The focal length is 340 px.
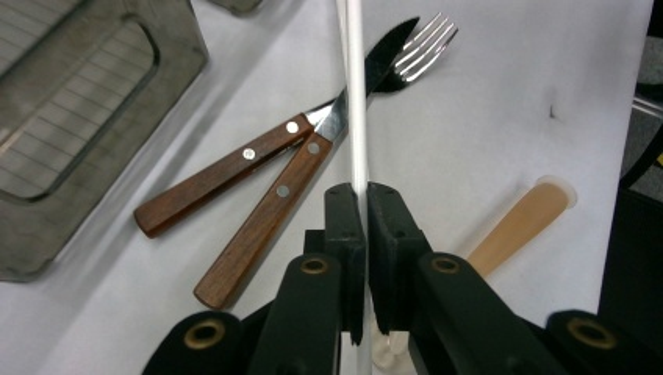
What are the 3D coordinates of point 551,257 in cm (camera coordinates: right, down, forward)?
(11.4, 3.6, 17.5)

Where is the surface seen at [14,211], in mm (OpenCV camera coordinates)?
(-118, 9, 126)

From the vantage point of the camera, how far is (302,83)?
201mm

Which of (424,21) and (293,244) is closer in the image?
(293,244)

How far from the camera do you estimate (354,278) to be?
76 millimetres

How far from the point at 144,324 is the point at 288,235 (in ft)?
0.247

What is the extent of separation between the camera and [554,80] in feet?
0.708

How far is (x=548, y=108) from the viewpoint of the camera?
20.8 cm

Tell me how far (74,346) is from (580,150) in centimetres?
28.0

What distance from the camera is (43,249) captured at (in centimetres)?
14.7

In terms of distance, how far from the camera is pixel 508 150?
0.196 metres

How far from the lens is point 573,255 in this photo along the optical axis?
17.6 centimetres

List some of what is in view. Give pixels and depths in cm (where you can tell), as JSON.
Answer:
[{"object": "wooden-handled knife", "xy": [266, 217], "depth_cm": 16.1}, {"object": "white chopstick", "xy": [355, 110]}]

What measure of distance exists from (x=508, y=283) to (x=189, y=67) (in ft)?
0.664

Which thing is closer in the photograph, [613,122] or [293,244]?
[293,244]

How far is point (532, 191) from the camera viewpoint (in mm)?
176

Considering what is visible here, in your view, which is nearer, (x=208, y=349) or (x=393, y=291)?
(x=208, y=349)

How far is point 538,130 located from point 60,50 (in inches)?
9.19
